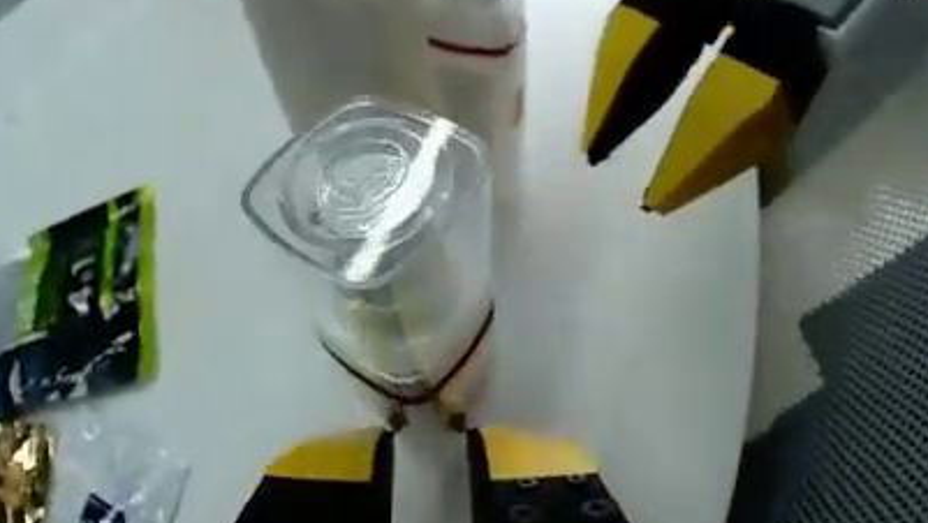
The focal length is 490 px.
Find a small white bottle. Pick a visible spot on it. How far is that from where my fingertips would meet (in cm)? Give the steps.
Where the fingertips would meet: at (403, 409), depth ≈ 12.4 cm
Small white bottle: at (475, 31), depth ≈ 14.0 cm
Forward = object depth − fingertip depth = 14.0 − 12.4 = 1.6 cm
Right of the fingertips ≈ 2.1 cm
Down from the fingertips ≈ -10.8 cm
Distance = √(forward² + right² + down²) = √(1.6² + 2.1² + (-10.8)²) = 11.1 cm
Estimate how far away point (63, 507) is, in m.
0.138
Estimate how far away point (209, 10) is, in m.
0.388
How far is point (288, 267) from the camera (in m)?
0.203
